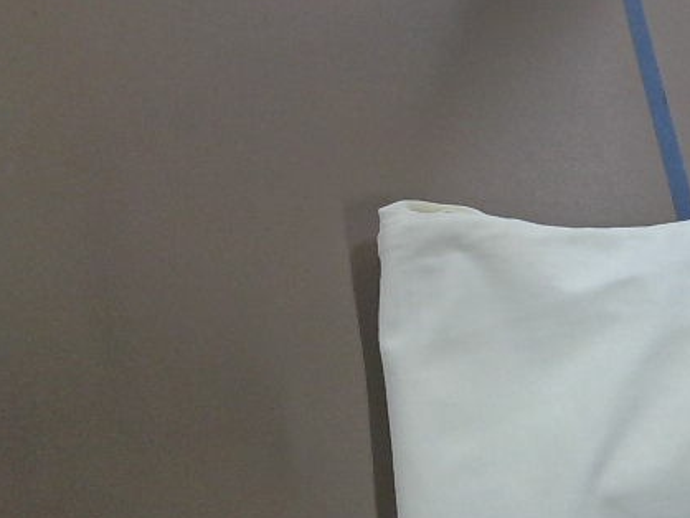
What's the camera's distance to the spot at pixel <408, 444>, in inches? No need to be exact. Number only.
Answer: 11
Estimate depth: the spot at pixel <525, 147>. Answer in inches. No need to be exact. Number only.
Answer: 13
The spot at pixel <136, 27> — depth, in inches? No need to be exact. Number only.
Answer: 13
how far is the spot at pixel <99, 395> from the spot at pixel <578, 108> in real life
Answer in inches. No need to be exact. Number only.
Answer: 9
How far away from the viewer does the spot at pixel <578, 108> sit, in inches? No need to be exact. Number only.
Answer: 14
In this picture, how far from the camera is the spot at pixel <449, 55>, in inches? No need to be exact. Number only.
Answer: 14
